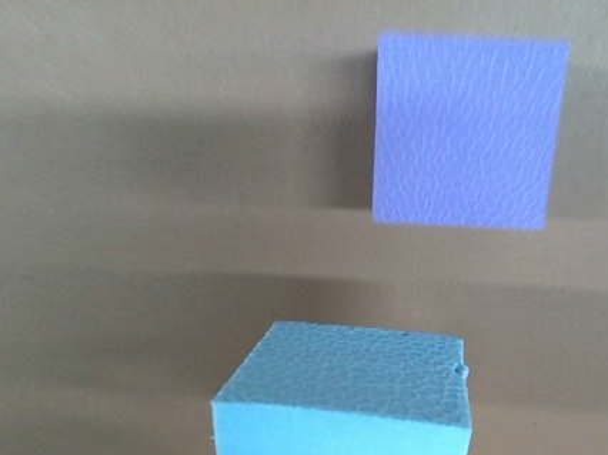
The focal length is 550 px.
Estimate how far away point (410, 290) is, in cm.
25.0
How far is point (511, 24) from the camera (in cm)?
20.9
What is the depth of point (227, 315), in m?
0.257
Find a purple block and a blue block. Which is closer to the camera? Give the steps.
Purple block: pixel (467, 104), depth ≈ 16.4 cm
Blue block: pixel (343, 422), depth ≈ 12.4 cm
Comparison: 12.4 < 16.4
Answer: blue block
